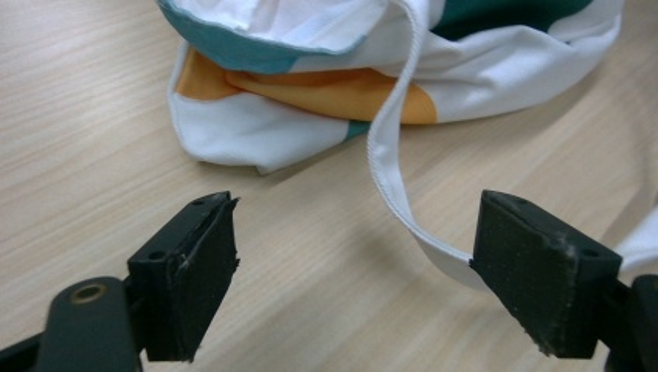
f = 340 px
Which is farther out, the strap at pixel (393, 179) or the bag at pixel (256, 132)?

bag

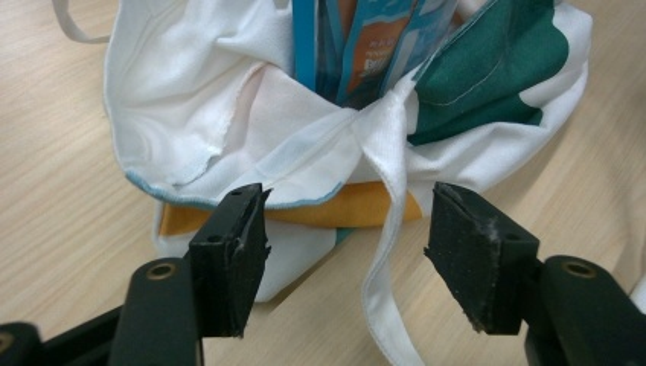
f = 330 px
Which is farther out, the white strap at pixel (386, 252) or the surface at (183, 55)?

surface at (183, 55)

